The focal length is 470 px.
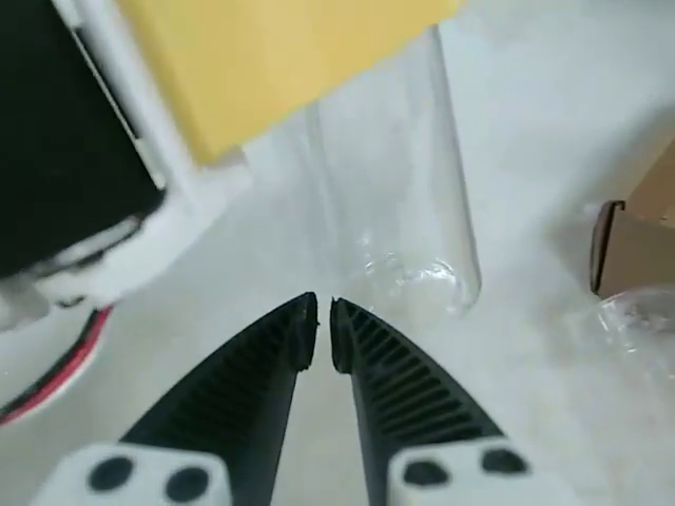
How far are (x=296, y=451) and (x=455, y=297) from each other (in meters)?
0.095

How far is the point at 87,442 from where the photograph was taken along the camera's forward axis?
21.0cm

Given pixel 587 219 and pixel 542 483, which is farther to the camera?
pixel 587 219

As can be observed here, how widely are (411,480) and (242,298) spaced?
0.601 ft

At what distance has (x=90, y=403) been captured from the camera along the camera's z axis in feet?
0.732

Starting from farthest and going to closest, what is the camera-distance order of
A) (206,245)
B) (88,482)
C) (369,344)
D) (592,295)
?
(206,245)
(592,295)
(369,344)
(88,482)

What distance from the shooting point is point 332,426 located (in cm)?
18.9

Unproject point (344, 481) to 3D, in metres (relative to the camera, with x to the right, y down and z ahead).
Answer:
(-0.001, 0.083, 0.175)

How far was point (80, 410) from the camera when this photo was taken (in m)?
0.222

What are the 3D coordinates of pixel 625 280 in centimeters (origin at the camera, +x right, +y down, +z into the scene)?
(11.3, 1.1, 19.3)

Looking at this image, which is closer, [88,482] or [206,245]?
[88,482]

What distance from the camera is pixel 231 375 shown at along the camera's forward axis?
0.101 m

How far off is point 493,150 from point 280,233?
0.135 m

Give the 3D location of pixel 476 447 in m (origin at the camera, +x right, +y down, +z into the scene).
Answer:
(0.022, 0.032, 0.079)

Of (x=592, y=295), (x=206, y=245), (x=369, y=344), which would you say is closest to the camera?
(x=369, y=344)

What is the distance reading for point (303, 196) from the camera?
29.4 centimetres

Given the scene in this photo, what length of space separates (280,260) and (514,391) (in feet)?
0.443

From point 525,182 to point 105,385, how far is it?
9.28 inches

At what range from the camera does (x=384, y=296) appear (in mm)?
228

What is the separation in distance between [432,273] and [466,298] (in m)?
0.022

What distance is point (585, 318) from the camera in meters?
0.197

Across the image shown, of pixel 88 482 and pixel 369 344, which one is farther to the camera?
pixel 369 344

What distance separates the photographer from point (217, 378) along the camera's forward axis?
0.323ft
